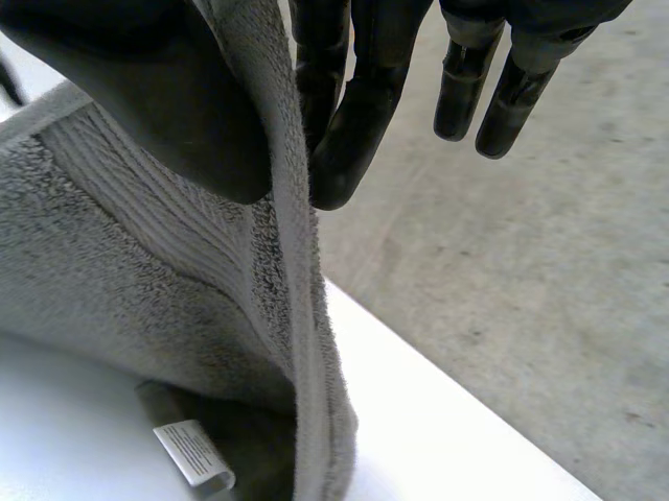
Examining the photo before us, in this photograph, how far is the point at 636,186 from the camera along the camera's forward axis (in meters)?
0.506

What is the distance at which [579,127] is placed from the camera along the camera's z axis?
1.783ft

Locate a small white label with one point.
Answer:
[193, 456]

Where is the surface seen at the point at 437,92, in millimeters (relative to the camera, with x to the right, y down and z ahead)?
(170, -247, 655)

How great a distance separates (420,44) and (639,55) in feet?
0.994

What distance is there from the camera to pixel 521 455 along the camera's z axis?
1.662 feet

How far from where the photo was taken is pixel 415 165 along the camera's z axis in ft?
2.192

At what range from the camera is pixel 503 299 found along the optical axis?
0.583 m

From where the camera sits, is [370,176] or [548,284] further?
[370,176]

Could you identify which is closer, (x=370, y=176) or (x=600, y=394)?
(x=600, y=394)

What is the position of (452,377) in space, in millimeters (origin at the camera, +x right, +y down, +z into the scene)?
(181, 195, 614)

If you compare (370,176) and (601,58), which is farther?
(370,176)

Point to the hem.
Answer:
(298,313)

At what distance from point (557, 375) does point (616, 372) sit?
0.066m

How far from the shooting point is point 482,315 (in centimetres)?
59.7

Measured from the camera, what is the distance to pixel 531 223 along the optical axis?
568 millimetres

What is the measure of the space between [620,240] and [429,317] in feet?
0.897

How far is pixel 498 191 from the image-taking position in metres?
0.595

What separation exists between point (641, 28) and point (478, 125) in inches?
8.60
